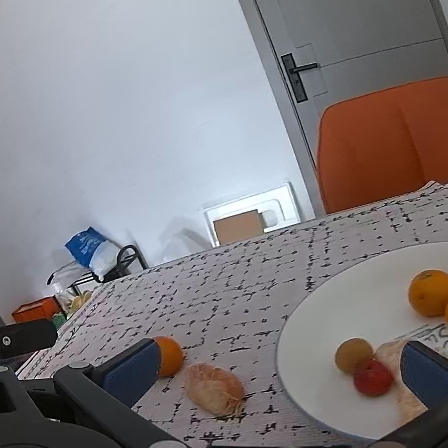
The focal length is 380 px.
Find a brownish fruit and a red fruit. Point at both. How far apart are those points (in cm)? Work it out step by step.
Brownish fruit: pixel (353, 352), depth ≈ 24.9 cm
Red fruit: pixel (372, 380), depth ≈ 22.2 cm
Difference in the image plane ≈ 1.4 cm
Depth difference = 24.9 - 22.2 = 2.7 cm
Total distance = √(difference in the image plane² + depth difference²) = √(1.4² + 2.7²) = 3.0 cm
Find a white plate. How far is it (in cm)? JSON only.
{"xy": [364, 303], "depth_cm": 30.8}
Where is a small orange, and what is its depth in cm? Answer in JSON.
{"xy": [431, 289], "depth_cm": 26.7}
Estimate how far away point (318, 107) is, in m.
1.62
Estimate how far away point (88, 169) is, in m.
1.87
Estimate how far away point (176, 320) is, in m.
0.42
